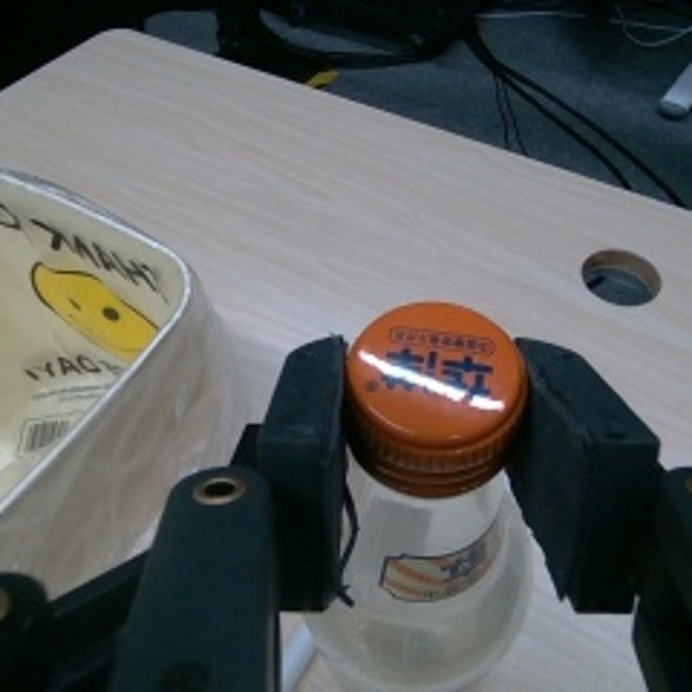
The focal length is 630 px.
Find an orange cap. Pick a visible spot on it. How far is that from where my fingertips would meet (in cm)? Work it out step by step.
Where the fingertips would meet: pixel (423, 382), depth: about 11.2 cm
Orange cap: pixel (436, 379), depth: about 9.0 cm
Forward = object depth - fingertip depth = 9.0 - 11.2 = -2.2 cm
Right of the fingertips: about 0.0 cm
Down from the fingertips: about -0.2 cm
Straight-line distance = sqrt(forward^2 + right^2 + down^2) = sqrt((-2.2)^2 + 0.0^2 + (-0.2)^2) = 2.2 cm
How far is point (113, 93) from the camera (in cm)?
55.0
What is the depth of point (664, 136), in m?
1.490
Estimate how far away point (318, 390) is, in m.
0.086
